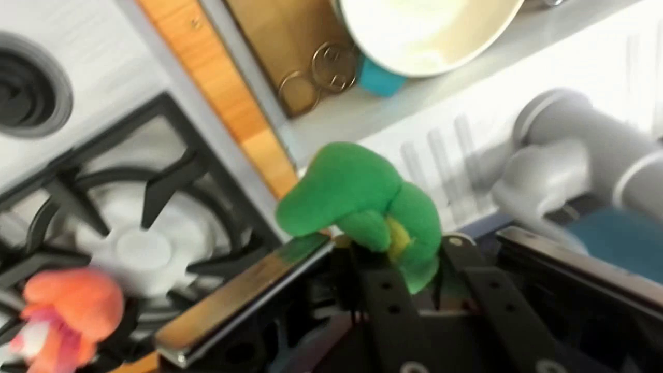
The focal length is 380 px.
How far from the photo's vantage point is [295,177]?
0.238 meters

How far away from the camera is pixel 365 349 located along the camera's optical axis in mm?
84

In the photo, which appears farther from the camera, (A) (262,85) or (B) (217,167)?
(A) (262,85)

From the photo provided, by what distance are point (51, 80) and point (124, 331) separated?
0.154 meters

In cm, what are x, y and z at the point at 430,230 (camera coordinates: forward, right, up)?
(12.7, 3.3, -1.5)

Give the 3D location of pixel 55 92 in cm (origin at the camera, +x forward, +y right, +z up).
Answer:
(17.5, -12.7, 4.3)

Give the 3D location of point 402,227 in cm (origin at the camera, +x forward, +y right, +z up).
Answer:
(12.7, 2.4, -1.4)

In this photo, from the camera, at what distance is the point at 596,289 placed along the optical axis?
0.099 meters

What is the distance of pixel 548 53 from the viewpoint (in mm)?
227

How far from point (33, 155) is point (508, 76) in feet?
0.861

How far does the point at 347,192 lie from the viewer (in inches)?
4.82

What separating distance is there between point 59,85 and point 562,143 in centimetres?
26.7

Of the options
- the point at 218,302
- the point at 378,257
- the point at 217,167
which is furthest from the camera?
the point at 217,167

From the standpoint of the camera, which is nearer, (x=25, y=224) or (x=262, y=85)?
(x=25, y=224)

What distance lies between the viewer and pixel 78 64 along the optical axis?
0.173m

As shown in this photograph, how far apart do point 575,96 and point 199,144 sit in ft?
0.746

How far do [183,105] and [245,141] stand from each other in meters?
0.041

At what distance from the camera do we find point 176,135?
191 millimetres

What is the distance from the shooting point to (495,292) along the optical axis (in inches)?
3.69

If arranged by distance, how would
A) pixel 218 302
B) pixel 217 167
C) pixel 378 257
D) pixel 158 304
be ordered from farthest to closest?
pixel 158 304
pixel 217 167
pixel 378 257
pixel 218 302

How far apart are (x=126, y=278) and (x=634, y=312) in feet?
0.779

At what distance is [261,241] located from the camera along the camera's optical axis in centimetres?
22.9

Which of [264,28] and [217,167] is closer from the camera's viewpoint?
[217,167]
